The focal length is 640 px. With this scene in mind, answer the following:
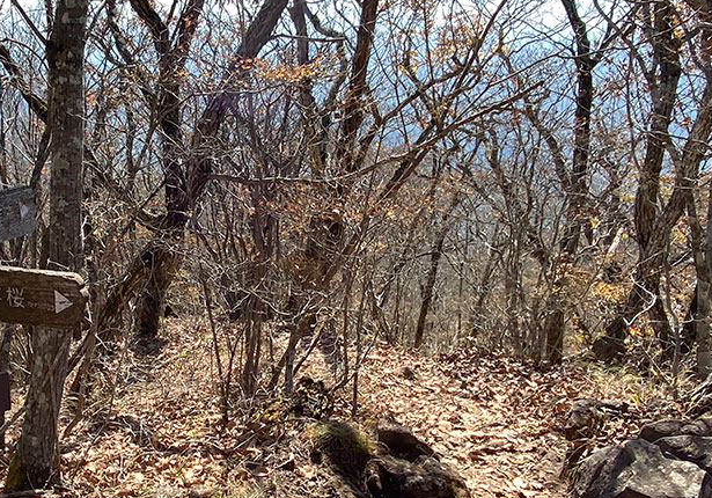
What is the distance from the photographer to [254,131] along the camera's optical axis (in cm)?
490

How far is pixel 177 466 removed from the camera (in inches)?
169

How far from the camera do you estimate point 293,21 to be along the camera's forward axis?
787cm

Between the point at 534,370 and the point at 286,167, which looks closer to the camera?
the point at 286,167

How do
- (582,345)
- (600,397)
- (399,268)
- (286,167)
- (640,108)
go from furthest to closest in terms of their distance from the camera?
(399,268), (582,345), (640,108), (600,397), (286,167)

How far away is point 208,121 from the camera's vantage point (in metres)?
5.31

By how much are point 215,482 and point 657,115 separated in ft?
20.1

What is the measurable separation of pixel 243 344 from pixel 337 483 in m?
1.48

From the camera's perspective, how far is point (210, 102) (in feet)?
17.6

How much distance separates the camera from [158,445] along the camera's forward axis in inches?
181

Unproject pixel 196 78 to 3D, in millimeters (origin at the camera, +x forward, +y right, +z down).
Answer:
(5549, -1417, -1508)

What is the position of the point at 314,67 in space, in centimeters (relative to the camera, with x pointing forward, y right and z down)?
(613, -41, -173)

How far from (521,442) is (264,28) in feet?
15.7

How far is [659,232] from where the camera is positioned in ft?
26.2

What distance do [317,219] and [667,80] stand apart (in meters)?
4.78

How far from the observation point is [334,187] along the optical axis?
5518 millimetres

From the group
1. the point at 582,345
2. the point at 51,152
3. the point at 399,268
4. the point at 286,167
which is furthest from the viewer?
the point at 399,268

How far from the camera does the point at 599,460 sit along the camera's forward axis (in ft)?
16.4

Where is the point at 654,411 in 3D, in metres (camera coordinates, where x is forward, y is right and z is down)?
(6.04, 2.61, 1.44)

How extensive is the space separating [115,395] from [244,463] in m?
2.04

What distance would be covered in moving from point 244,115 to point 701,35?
404 centimetres

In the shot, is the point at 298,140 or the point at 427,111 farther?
the point at 427,111
